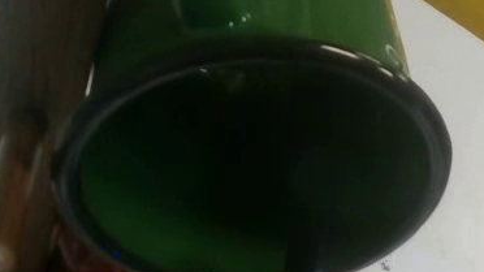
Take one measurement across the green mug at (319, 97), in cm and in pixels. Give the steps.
Actual span ≈ 8.0 cm
Edge pixels: (102, 31), (448, 136)
Apparent span = √((448 - 102)² + (136 - 31)²) = 362 px
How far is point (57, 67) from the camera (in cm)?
18.0
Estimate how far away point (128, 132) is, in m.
0.21
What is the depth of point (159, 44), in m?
0.15
